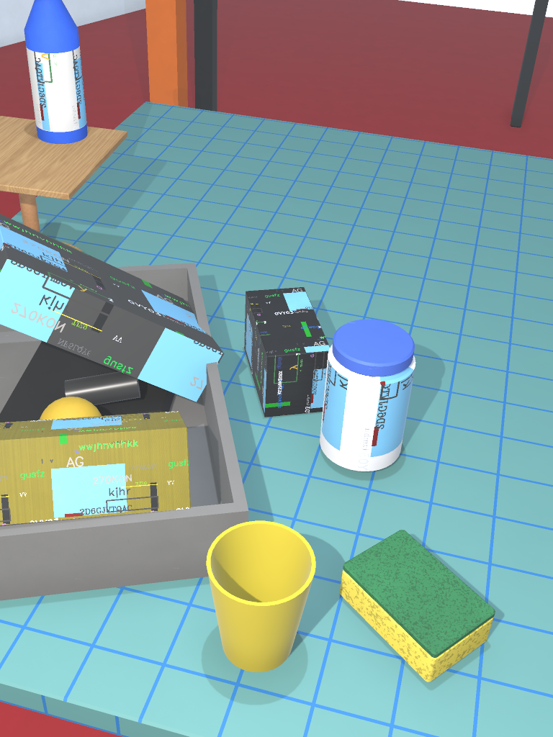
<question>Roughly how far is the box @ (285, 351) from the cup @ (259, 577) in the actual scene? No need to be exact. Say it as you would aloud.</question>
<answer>Twenty-six centimetres</answer>
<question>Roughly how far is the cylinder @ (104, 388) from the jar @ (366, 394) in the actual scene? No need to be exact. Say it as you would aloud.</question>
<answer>Twenty-six centimetres</answer>
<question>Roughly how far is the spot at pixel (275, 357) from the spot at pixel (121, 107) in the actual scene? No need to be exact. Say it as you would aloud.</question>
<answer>Two hundred sixty-four centimetres</answer>
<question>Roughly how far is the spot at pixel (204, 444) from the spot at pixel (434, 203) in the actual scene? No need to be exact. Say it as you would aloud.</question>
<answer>Sixty-six centimetres</answer>
